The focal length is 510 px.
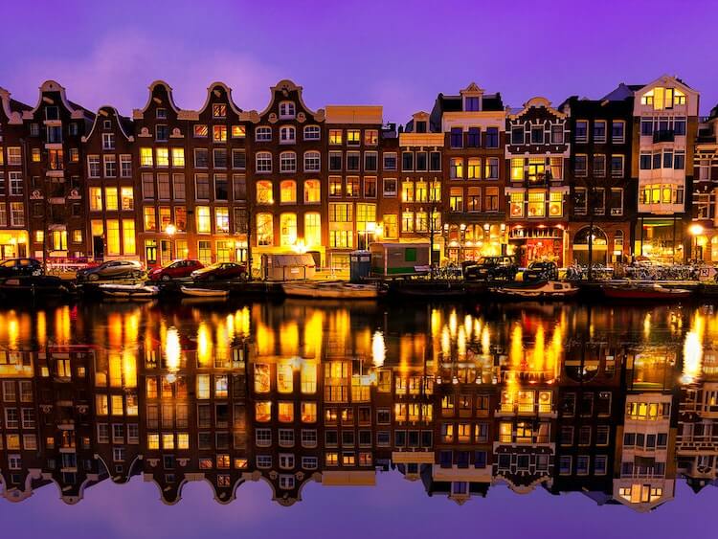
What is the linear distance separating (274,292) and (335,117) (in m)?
21.6

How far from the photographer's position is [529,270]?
4328cm

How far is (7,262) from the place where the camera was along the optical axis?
4516 cm

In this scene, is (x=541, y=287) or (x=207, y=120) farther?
(x=207, y=120)

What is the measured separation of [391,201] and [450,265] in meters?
11.6

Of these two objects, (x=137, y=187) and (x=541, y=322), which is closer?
(x=541, y=322)

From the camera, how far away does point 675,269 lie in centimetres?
4403

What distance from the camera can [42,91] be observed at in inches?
2098

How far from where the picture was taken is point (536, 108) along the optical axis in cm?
5381

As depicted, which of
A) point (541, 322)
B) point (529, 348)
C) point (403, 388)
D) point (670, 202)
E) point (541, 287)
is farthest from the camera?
point (670, 202)

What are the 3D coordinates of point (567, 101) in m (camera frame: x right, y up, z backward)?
(22.24, 17.90, -54.50)

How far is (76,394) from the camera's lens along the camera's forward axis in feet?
58.9

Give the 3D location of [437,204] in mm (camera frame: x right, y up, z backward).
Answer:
(8187, 6831, -53531)

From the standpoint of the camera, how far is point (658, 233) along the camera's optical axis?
177ft

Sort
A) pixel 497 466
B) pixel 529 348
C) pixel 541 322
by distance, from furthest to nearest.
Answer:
1. pixel 541 322
2. pixel 529 348
3. pixel 497 466

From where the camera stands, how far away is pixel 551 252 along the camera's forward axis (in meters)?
54.4

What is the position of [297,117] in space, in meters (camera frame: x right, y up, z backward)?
(-6.46, 15.93, -53.38)

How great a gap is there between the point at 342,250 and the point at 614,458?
1652 inches

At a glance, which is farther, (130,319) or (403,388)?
(130,319)

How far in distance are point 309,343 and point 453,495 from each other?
14338 millimetres

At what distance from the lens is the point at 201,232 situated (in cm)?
5469

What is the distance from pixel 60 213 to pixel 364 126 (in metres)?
34.0

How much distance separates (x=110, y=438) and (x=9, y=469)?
98.5 inches
